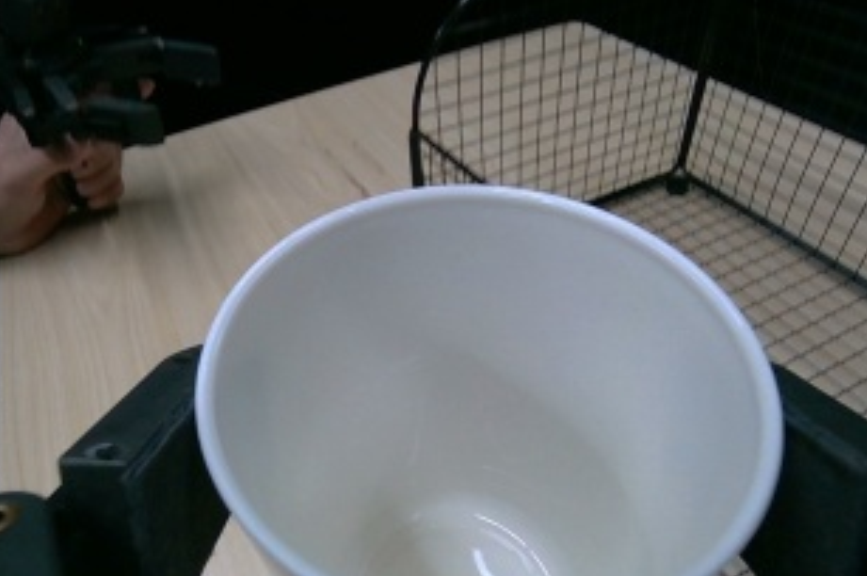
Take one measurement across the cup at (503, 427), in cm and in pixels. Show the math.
Actual size ≈ 6.2 cm
Edge pixels: (199, 427), (783, 427)
Apparent size = 783 - 199 = 584 px
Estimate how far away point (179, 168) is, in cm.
51.6
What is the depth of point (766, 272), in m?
0.360
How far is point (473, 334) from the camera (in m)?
0.103
